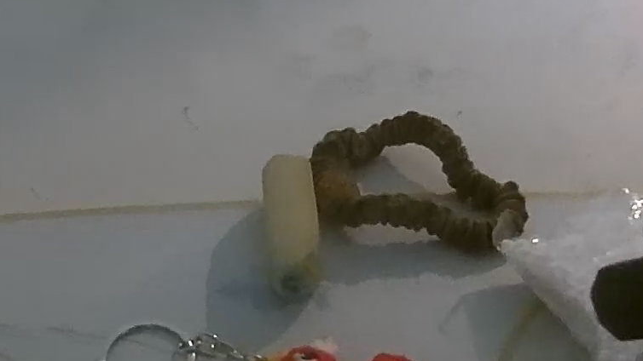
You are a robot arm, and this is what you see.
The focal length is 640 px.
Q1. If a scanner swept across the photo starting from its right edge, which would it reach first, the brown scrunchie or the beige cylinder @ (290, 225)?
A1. the brown scrunchie

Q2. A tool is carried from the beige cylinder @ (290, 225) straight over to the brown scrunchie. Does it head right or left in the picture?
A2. right

